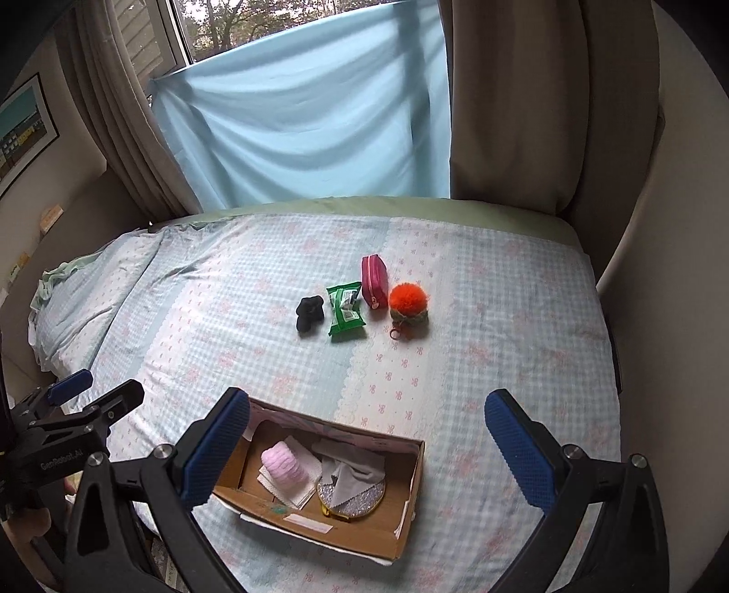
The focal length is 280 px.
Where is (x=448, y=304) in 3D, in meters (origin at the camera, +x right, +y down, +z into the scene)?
(0.168, -0.015, 0.551)

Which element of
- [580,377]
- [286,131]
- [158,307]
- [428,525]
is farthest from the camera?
[286,131]

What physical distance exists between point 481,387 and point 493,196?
57.4cm

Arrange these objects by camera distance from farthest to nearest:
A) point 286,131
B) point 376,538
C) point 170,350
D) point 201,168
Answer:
1. point 201,168
2. point 286,131
3. point 170,350
4. point 376,538

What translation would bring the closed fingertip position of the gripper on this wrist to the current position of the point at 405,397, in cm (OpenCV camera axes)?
(6.8, 11.1, 33.4)

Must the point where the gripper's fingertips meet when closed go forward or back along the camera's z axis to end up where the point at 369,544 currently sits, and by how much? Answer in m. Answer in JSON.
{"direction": "forward", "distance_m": 0.142}

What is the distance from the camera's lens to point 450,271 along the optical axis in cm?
59.4

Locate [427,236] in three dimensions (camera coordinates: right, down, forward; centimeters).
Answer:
(15.3, -18.6, 66.3)

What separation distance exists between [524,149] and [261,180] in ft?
3.467

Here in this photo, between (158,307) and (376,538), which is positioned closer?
(376,538)

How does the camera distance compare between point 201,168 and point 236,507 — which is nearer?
point 236,507

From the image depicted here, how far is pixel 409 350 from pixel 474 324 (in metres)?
0.139

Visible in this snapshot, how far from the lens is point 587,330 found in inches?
17.45

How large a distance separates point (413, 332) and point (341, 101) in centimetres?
79.9

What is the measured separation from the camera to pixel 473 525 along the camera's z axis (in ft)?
1.020

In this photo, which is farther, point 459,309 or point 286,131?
point 286,131

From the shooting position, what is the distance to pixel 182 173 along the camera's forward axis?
971 mm

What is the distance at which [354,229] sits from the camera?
726 mm

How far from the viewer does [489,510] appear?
1.048 feet

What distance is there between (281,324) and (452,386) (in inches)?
14.87

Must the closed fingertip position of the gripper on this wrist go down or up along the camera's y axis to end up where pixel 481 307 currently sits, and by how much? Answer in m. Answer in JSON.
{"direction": "up", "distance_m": 0.045}

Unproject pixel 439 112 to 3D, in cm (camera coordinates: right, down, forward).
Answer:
(24.2, -64.4, 71.4)

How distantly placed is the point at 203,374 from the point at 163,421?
16.9 centimetres

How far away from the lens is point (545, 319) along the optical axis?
1.586 feet

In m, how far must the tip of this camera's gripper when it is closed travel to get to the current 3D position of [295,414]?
0.297

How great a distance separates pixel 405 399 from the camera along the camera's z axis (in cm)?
46.1

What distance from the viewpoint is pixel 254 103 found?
0.782 m
